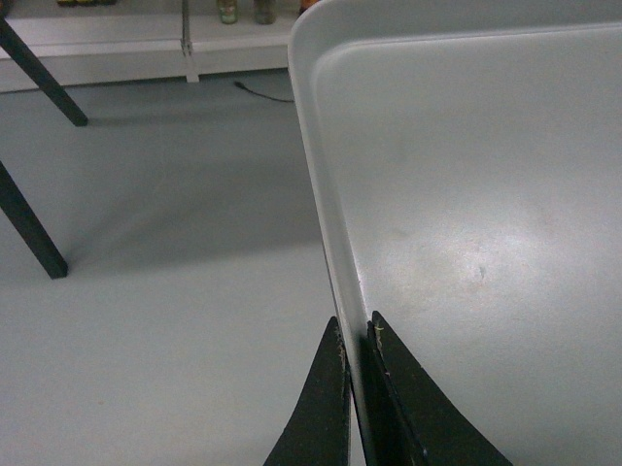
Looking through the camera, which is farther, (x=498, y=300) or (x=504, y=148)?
(x=504, y=148)

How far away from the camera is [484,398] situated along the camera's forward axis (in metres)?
0.095

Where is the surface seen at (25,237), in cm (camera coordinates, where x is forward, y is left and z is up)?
(87.9, 65.9, 0.7)

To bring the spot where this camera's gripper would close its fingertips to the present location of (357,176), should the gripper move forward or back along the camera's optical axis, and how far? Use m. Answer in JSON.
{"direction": "forward", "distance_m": 0.024}

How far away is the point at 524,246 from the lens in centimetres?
11.4

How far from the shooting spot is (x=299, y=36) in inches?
5.40

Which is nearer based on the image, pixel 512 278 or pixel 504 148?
pixel 512 278

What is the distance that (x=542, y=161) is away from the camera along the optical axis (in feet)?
0.426

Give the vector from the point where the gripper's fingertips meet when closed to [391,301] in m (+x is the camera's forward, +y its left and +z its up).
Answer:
(0.005, -0.011, 0.006)

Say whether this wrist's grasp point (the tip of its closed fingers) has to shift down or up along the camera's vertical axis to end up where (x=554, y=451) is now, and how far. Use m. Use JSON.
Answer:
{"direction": "down", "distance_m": 0.027}

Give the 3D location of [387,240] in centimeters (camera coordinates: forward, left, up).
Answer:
(11.4, -2.0, 0.0)

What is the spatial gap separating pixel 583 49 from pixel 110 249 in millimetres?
1086

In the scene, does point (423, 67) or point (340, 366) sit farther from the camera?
point (423, 67)

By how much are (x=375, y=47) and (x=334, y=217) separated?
0.079m

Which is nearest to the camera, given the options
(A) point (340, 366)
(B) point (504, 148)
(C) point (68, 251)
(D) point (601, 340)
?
(A) point (340, 366)

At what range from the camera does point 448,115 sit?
138mm

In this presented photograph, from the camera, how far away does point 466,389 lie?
96 mm

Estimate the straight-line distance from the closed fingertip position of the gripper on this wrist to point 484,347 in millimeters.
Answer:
34

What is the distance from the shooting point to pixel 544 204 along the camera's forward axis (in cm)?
12.2

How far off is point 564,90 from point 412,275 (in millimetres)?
100

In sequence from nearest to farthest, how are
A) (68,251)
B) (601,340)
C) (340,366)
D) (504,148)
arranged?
(340,366) → (601,340) → (504,148) → (68,251)

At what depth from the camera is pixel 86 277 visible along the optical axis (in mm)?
979

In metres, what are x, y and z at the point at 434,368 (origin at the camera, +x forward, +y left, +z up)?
(0.098, -0.029, -0.032)

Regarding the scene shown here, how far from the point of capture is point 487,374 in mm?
97

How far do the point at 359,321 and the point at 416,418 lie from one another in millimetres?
32

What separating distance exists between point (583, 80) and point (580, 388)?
0.117m

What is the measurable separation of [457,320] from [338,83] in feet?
0.303
